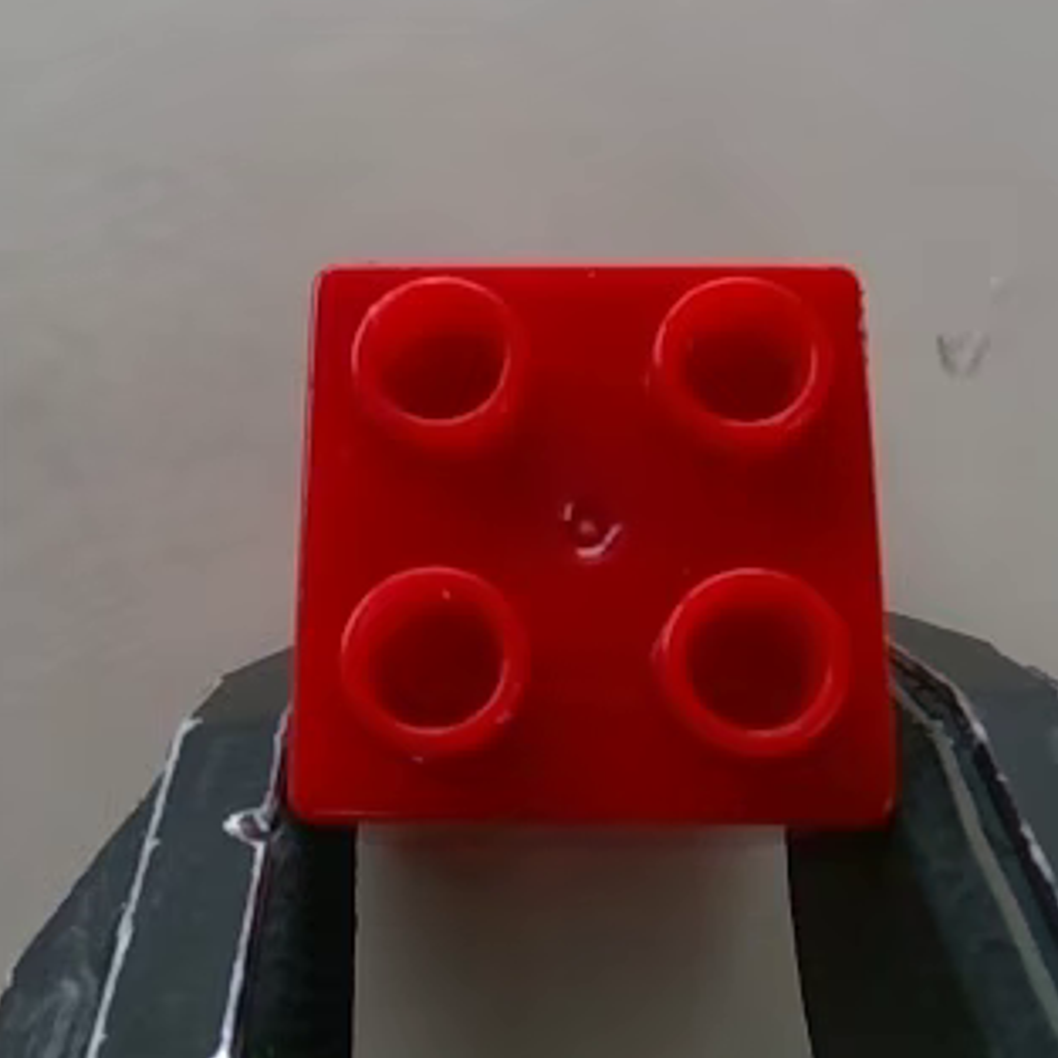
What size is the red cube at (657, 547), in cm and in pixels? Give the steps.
Actual size ≈ 3.3 cm
Edge pixels: (302, 547), (877, 547)
Apparent size = 877 - 302 = 575 px
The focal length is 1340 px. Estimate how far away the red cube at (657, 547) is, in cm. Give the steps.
Distance from the camera = focal length · actual size / apparent size = 1340 · 3.3 / 575 = 7.7 cm
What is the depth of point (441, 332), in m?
0.078
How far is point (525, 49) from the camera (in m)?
0.119
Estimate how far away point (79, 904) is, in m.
0.069
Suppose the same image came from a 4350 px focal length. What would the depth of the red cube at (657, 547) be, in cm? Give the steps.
Distance from the camera = focal length · actual size / apparent size = 4350 · 3.3 / 575 = 25.0 cm
